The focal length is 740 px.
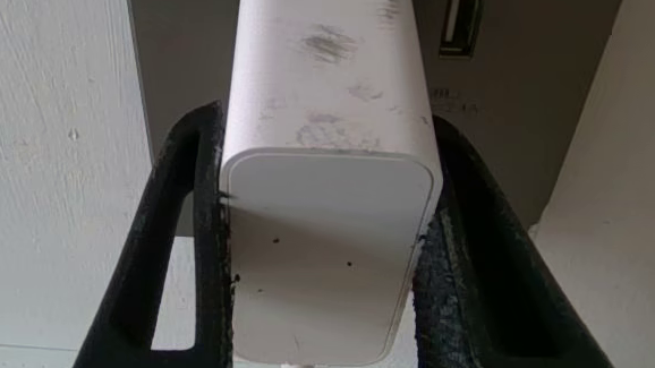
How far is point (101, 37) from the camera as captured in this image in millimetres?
150

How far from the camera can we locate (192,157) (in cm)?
11.5

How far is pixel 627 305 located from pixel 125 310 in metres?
0.159

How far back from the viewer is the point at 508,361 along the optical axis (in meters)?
0.082

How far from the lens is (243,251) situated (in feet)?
0.369

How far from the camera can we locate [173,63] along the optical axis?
14.2cm

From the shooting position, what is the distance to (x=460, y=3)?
132 mm

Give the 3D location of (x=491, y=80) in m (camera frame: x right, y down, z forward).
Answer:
(0.031, -0.020, 0.144)

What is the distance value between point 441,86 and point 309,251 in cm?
5.0

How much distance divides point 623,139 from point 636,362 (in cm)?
9.0

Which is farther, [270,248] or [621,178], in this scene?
[621,178]

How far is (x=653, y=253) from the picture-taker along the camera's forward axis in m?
0.190

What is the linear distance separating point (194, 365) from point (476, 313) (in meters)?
0.033

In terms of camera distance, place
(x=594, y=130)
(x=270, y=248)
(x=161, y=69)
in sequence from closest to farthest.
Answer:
(x=270, y=248), (x=161, y=69), (x=594, y=130)

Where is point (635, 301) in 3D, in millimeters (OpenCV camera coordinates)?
(80, 31, 204)

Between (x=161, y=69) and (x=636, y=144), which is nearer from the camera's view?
(x=161, y=69)

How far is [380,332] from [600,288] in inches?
3.77

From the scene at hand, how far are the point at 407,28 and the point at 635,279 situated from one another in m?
0.115

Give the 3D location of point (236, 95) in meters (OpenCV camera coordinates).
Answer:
(-0.013, -0.013, 0.106)

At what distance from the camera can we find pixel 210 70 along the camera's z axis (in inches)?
5.60

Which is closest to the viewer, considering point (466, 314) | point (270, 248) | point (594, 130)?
point (466, 314)

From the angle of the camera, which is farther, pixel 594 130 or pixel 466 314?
pixel 594 130

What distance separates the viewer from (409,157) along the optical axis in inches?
3.95
